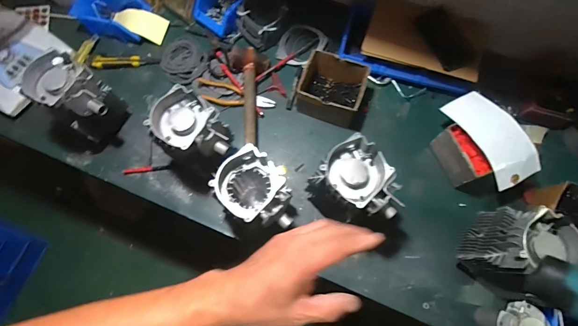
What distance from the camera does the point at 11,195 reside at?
143.2 centimetres

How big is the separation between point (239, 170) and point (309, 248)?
0.321m

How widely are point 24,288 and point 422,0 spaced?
71.23 inches

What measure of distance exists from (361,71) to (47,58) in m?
0.702

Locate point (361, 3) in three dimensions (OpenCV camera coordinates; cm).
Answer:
(19.2, -42.1, 80.1)

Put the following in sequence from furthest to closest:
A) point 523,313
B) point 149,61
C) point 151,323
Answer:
point 149,61 → point 523,313 → point 151,323

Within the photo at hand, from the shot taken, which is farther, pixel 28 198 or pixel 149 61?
pixel 28 198

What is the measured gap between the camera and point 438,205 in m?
0.749

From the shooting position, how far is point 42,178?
1468mm

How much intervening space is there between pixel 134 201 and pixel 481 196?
1.391 meters

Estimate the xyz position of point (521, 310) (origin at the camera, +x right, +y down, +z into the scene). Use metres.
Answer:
(0.422, 0.268, 0.552)

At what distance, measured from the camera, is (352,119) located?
80.9cm

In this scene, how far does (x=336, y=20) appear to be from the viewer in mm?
954

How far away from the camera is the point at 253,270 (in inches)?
11.83

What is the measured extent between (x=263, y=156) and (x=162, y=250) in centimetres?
114.5

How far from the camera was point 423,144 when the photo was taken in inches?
31.07

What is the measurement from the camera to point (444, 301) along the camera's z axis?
2.216ft

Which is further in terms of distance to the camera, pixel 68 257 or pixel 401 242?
pixel 68 257

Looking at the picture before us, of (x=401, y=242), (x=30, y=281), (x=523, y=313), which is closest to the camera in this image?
(x=523, y=313)

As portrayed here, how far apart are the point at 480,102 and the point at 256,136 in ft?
1.773

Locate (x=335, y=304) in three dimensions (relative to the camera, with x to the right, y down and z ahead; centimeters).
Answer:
(4.7, 14.1, 30.5)

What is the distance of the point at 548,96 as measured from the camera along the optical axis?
82.2cm
